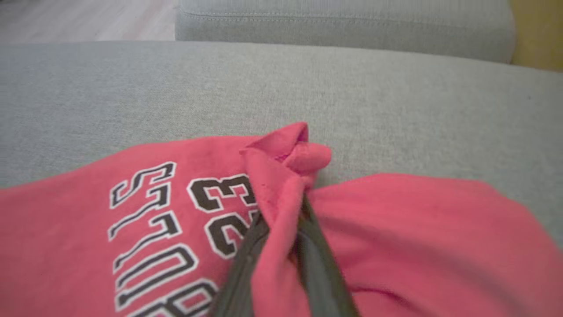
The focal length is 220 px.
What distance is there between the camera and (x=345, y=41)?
0.313 m

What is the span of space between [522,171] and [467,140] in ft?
0.115

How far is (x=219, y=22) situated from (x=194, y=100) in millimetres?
240

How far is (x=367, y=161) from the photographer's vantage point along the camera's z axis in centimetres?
13.3

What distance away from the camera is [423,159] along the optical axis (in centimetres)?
13.2

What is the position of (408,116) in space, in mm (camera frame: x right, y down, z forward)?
(89, -43, 151)

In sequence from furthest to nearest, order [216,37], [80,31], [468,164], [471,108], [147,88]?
[80,31] → [216,37] → [147,88] → [471,108] → [468,164]

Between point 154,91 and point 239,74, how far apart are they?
7.1cm

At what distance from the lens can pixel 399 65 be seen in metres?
0.184

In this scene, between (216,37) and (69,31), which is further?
(69,31)

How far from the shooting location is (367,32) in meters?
0.306

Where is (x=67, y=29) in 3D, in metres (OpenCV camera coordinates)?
(-1.082, -0.743, 1.024)

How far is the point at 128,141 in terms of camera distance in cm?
14.9

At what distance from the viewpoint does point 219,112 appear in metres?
0.160

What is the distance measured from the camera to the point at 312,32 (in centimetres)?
31.4

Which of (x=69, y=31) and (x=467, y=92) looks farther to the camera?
(x=69, y=31)

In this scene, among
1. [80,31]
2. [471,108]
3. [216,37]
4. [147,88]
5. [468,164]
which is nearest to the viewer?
[468,164]

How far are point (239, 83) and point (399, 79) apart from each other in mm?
129

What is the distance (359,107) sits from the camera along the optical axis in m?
0.157

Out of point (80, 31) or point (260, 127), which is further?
point (80, 31)

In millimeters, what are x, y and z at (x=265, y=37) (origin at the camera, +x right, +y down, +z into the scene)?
(-26, -211, 325)

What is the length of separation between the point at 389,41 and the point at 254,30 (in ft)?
0.652

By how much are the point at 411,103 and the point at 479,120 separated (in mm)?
47
